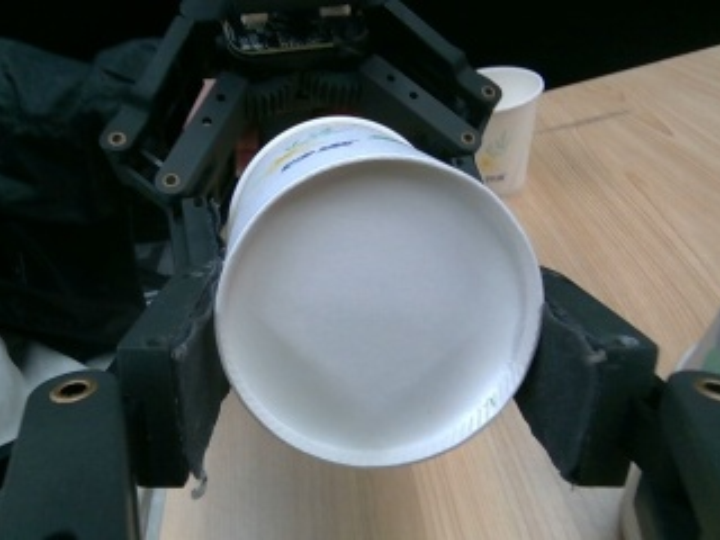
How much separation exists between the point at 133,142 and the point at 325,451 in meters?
0.110

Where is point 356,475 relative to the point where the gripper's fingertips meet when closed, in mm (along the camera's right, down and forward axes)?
(-2, 100, 139)

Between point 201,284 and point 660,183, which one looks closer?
point 201,284

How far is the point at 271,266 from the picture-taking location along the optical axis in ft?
0.255

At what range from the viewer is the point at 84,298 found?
32.9 centimetres

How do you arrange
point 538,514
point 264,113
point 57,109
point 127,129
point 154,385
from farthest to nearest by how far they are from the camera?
point 57,109
point 538,514
point 264,113
point 127,129
point 154,385

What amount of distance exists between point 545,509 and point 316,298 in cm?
20.1

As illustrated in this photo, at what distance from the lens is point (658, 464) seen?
0.069m

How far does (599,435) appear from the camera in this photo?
7.5 cm

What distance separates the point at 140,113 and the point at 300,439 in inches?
4.49

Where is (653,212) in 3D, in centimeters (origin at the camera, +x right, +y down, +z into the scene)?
(20.2, -4.0, 35.2)

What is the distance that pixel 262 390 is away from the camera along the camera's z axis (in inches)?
3.20

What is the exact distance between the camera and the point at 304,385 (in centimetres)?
8.3

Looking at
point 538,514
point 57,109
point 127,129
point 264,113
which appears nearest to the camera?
point 127,129

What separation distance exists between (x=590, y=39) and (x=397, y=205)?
25.99 inches

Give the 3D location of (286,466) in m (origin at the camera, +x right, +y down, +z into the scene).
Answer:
(-0.040, 0.107, 0.263)

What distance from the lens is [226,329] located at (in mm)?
79

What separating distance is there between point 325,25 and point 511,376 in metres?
0.139

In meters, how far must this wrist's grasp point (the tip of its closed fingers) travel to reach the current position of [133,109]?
0.096

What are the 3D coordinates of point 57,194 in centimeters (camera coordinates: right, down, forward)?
(-19.2, -4.8, 29.4)

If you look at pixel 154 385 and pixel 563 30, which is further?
pixel 563 30

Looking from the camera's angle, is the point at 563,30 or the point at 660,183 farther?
the point at 563,30

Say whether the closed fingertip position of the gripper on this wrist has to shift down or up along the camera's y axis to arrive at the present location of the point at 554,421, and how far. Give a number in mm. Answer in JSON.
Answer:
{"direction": "down", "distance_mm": 18}

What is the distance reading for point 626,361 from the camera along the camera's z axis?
0.236 feet

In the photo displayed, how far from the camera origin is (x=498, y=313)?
0.276 feet

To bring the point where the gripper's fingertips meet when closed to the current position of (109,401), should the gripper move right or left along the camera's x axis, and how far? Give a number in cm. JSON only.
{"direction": "left", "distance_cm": 3.4}

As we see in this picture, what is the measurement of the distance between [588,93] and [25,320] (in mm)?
514
